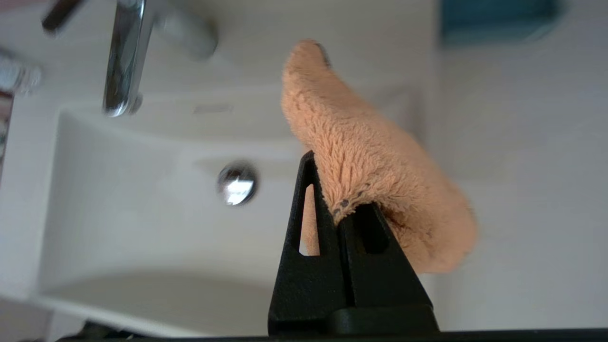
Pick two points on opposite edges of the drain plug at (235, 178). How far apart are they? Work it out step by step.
True size ≈ 7.8 cm
Edge pixels: (231, 163), (244, 204)
Size in pixels = √((244 - 231)² + (204 - 163)²) = 43 px
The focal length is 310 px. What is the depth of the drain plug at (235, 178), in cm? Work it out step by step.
Distance from the camera = focal length · true size / size in pixels = 310 · 7.8 / 43 = 56.2 cm
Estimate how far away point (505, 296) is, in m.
0.32
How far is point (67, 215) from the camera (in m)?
0.53
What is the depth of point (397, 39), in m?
0.34
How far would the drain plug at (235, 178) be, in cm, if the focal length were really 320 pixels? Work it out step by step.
Distance from the camera = focal length · true size / size in pixels = 320 · 7.8 / 43 = 58.0 cm
